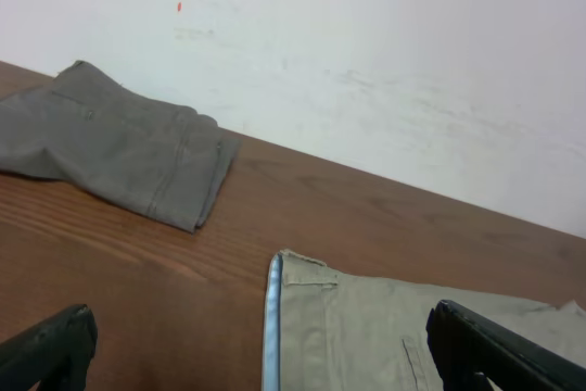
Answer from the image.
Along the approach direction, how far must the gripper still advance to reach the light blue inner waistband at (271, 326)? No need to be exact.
6 inches or so.
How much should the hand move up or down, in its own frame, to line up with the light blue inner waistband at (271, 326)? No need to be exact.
It's 6 inches down in the gripper's frame.
